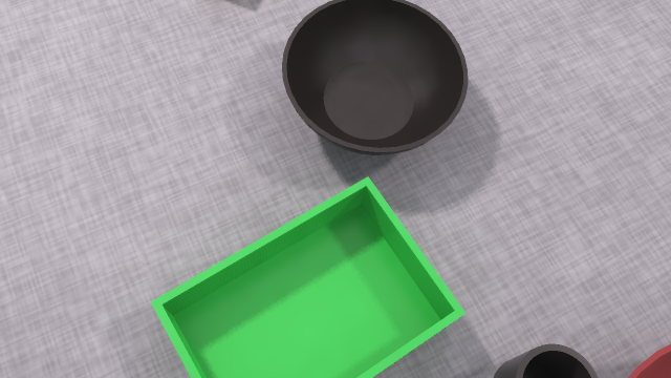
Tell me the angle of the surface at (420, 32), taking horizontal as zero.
66 degrees

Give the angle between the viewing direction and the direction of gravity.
23 degrees

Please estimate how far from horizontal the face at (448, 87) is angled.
62 degrees

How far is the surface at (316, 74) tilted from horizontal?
45 degrees

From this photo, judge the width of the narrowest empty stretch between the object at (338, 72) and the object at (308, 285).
0.015 m

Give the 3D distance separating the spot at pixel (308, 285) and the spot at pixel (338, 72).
0.152 m

